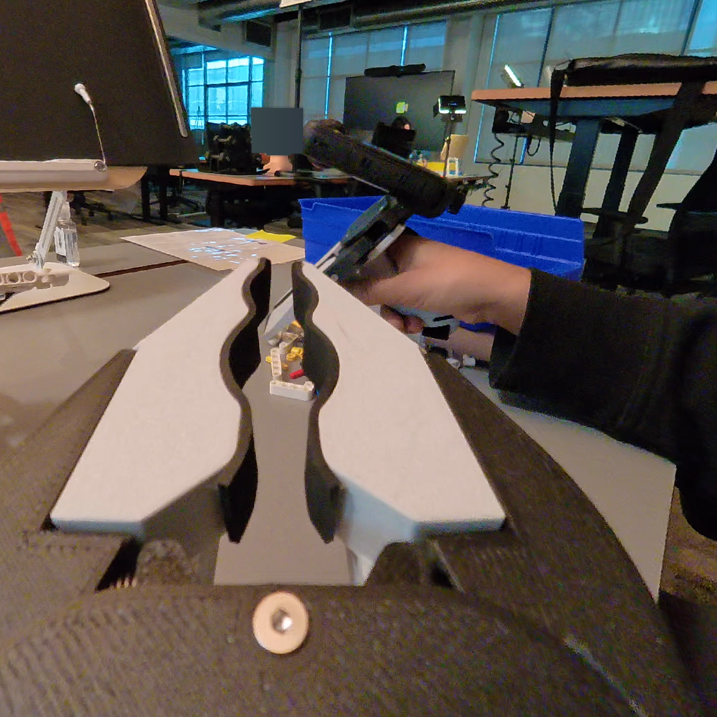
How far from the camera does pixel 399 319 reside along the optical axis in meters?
0.37

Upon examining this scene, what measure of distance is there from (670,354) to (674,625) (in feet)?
0.49

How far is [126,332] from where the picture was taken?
15.77 inches

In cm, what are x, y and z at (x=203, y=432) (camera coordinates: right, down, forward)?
(-2.6, 1.2, 7.6)

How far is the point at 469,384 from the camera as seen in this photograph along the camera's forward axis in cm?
9.3

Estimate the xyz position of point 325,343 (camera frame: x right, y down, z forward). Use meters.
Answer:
(-0.008, -0.004, 0.100)

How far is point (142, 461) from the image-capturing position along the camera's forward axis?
7.0 centimetres

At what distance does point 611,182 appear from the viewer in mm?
2453

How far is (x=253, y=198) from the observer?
268.0 centimetres

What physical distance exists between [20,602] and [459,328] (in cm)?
38.4

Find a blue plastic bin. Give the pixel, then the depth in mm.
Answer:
[514, 233], 628 mm

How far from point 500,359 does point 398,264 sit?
104mm

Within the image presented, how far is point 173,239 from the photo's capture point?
30.22 inches

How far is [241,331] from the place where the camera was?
0.10 m

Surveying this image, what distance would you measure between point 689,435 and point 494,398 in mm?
110
